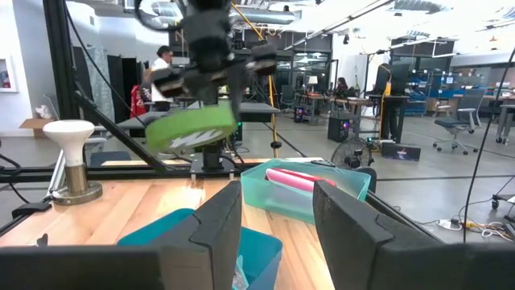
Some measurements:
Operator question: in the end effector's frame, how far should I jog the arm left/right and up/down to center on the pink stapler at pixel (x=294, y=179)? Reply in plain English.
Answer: Move the gripper 0.070 m right and 0.201 m down.
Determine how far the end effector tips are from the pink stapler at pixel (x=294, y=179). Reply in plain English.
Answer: Roughly 0.446 m.
